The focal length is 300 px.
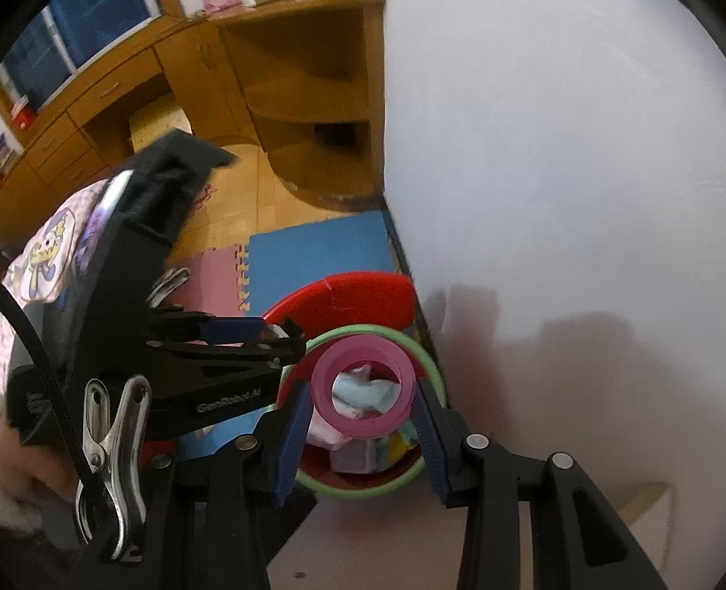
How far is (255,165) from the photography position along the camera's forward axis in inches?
49.78

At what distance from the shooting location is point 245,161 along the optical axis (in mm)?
1284

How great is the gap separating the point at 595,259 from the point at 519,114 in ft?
0.491

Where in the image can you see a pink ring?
[363,388]

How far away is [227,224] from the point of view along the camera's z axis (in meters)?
1.127

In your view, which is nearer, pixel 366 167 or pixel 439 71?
pixel 439 71

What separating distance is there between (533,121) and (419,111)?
1.073 feet

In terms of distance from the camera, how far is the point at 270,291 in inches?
38.87

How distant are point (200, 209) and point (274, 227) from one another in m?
0.437

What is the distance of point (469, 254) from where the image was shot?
1.410 ft

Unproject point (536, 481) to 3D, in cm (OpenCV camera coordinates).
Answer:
(4.7, 5.0, 5.8)

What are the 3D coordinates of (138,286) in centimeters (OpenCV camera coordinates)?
(-8.4, -0.4, 8.7)

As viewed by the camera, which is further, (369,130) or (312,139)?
(312,139)

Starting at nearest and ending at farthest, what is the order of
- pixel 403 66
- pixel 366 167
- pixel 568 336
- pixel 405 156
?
1. pixel 568 336
2. pixel 403 66
3. pixel 405 156
4. pixel 366 167

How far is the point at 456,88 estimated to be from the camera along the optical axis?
11.90 inches

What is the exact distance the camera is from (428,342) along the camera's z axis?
83.5 centimetres

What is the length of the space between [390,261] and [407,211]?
0.265 m

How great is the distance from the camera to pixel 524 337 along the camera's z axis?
30.6cm
